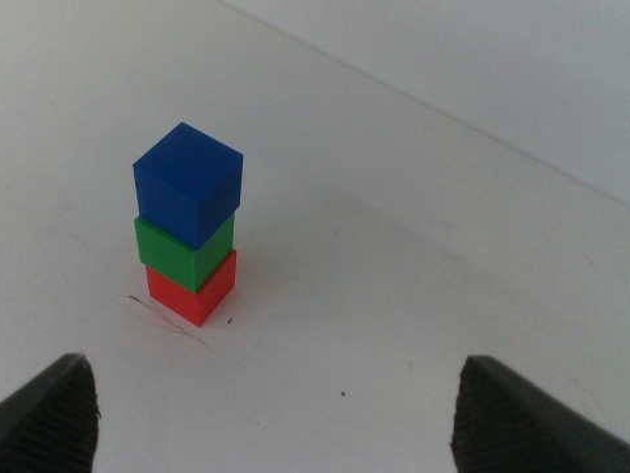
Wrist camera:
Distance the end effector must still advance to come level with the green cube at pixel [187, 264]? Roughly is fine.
approx. 0.28 m
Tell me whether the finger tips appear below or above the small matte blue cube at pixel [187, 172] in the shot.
below
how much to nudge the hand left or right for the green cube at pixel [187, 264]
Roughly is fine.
left by 0.05 m
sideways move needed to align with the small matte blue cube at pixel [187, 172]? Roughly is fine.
left by 0.04 m
